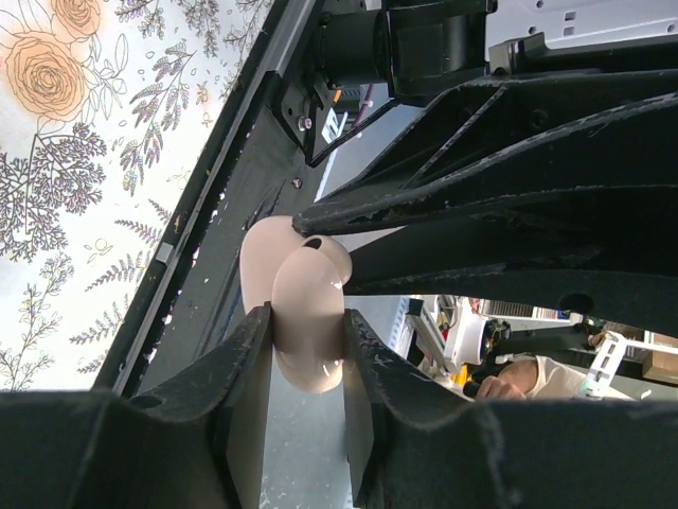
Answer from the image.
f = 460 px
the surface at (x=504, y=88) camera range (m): 0.14
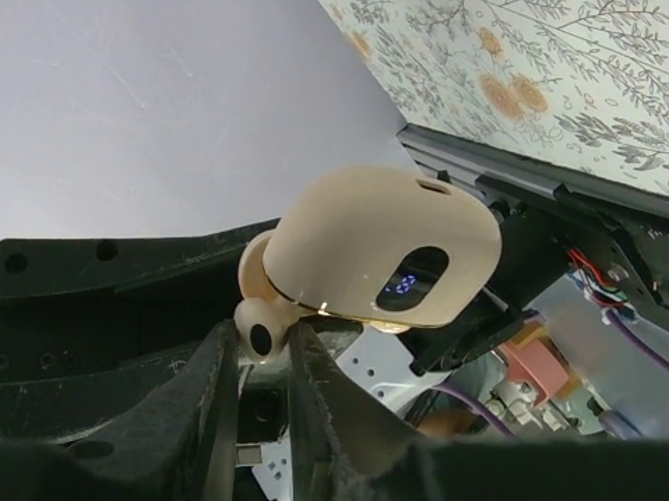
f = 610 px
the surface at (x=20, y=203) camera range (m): 0.69
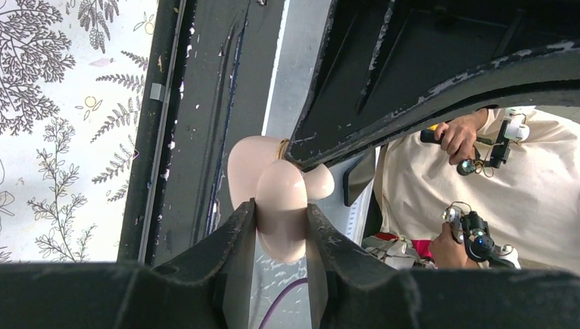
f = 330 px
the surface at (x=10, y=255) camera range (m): 0.20
